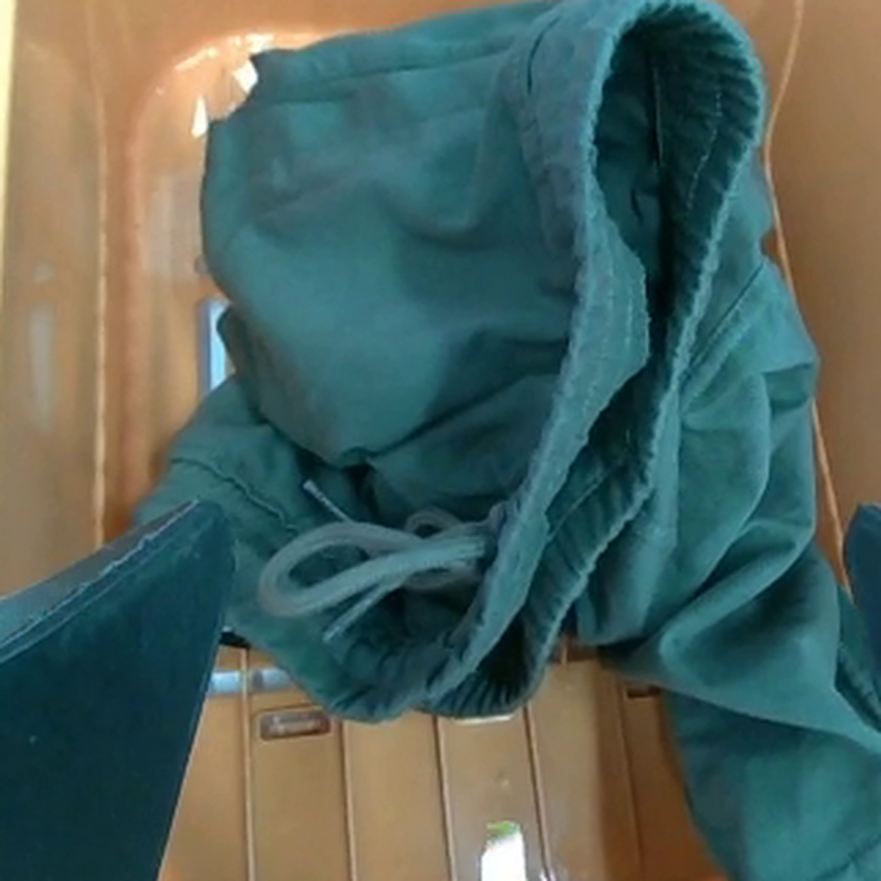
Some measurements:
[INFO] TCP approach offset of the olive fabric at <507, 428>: 10.9 cm
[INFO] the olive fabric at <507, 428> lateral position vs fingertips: left 1.3 cm
